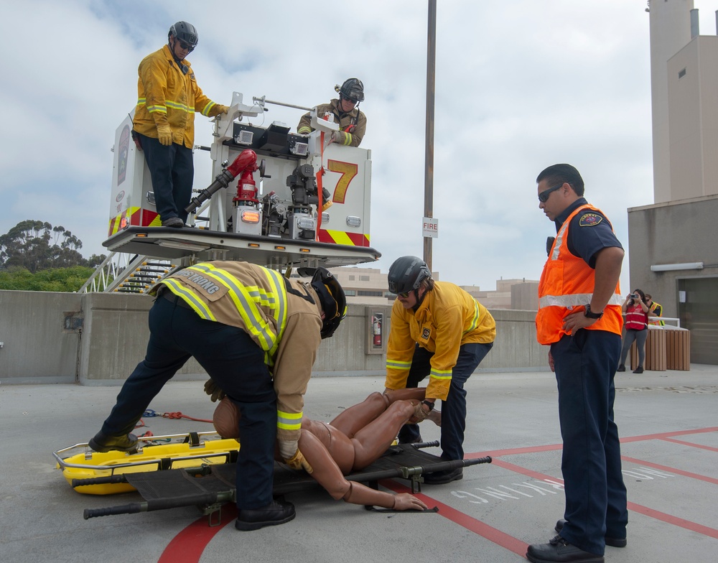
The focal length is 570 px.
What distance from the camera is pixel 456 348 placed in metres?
4.04

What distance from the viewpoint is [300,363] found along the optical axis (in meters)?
3.04

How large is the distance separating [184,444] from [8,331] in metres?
4.80

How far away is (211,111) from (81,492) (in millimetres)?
3812

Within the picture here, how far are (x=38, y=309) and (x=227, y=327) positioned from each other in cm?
601

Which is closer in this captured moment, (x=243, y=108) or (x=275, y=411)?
(x=275, y=411)

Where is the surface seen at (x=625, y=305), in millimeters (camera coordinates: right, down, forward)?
(6088, 550, 13008)

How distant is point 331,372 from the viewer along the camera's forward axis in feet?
32.4

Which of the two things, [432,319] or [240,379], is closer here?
[240,379]

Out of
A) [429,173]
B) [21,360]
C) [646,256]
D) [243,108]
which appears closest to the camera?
[243,108]

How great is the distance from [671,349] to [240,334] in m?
14.0

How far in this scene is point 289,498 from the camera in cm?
362

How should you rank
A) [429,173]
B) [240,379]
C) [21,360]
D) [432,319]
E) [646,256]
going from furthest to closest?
[646,256] > [429,173] > [21,360] > [432,319] > [240,379]

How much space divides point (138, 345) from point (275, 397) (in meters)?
5.43

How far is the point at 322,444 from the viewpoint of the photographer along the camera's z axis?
3.38 meters

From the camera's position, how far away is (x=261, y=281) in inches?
121

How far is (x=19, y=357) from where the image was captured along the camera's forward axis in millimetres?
7566

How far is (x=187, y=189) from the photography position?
5.53m

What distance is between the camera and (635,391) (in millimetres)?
9625

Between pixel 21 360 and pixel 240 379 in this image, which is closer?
pixel 240 379

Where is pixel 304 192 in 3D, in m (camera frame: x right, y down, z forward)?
(-0.56, -0.91, 5.82)

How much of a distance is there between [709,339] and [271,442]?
16890mm

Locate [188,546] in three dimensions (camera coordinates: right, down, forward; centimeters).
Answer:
(-83, 130, 278)
